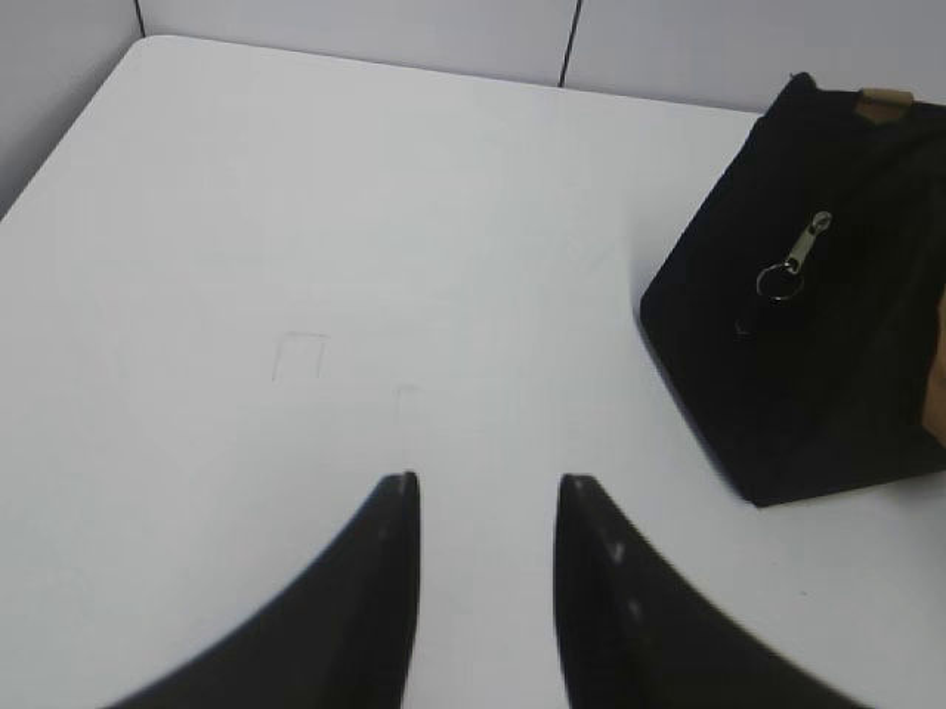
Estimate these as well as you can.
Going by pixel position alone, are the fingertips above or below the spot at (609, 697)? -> above
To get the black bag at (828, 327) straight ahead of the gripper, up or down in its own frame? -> down
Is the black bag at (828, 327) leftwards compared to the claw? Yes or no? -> no
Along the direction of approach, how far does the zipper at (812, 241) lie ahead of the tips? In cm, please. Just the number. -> 24.7
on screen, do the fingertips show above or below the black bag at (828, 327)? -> below
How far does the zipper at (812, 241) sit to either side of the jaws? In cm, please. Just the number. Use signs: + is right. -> +15.8
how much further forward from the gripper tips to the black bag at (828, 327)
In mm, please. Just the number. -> 227
